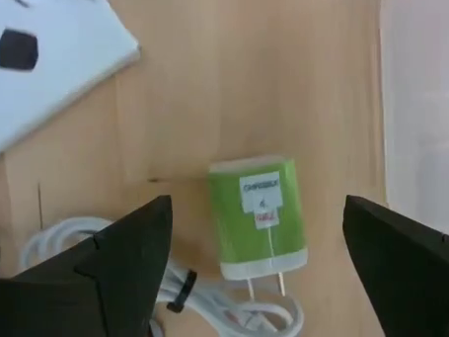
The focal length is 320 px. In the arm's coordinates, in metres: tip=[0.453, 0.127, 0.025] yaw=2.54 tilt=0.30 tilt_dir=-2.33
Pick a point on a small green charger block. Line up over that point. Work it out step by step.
Small green charger block: at (256, 218)
Where the gripper would land: (261, 206)
Gap right in the picture ≈ -0.002 m
Gap up in the picture ≈ -0.005 m
Picture right, in the arm's axes = (cos(yaw), sin(yaw)) = (cos(2.54), sin(2.54)) = (-0.824, 0.566)
Picture up, in the arm's axes = (-sin(yaw), cos(yaw)) = (-0.566, -0.824)
Move = gap right × picture right + gap up × picture up = -0.002 × (-0.824, 0.566) + (-0.005) × (-0.566, -0.824) = (0.004, 0.003) m
Target = tip + move = (0.453, 0.127) + (0.004, 0.003) = (0.457, 0.130) m
Length of the move = √(0.004² + 0.003²) = 0.005 m
Lined up before moving (within 0.02 m)? 0.005 < 0.02, so yes
